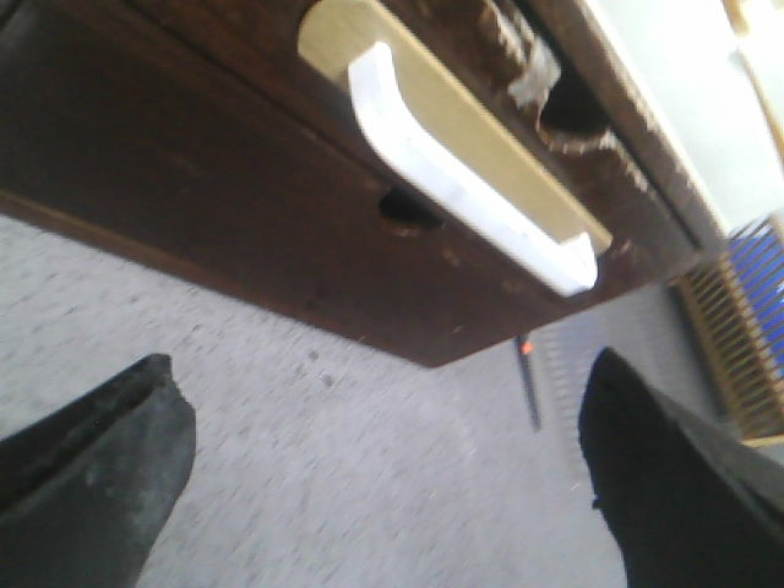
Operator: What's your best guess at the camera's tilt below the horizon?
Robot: 30 deg
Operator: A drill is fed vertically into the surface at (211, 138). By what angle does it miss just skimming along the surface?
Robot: 0 deg
